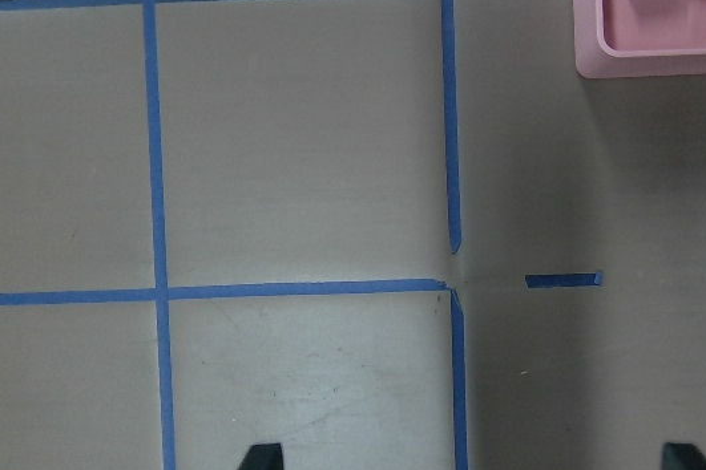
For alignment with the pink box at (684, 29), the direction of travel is right.
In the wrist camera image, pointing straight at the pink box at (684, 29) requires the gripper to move up.
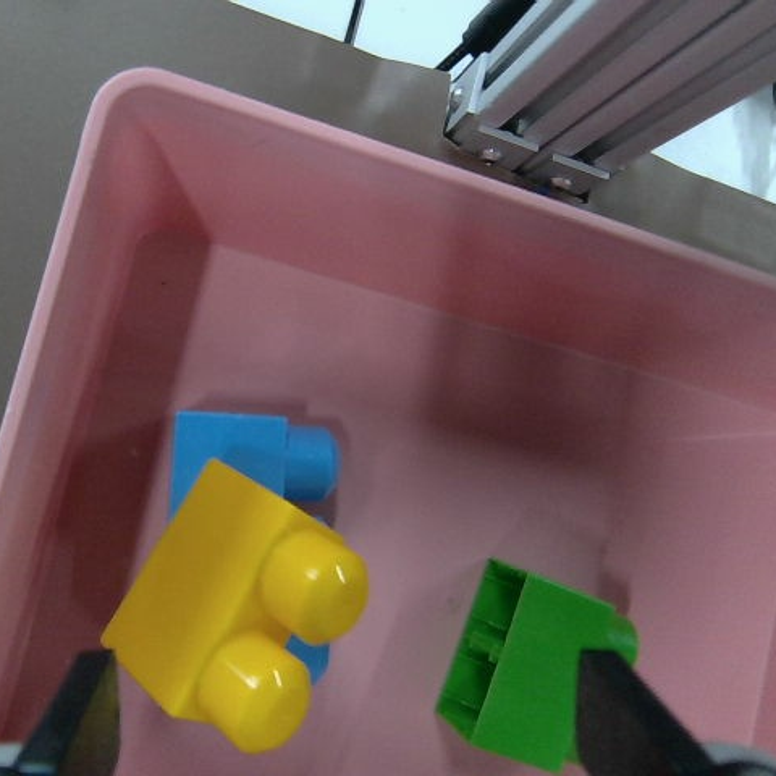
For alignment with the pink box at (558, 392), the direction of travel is right.
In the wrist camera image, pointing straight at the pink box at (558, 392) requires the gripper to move up.
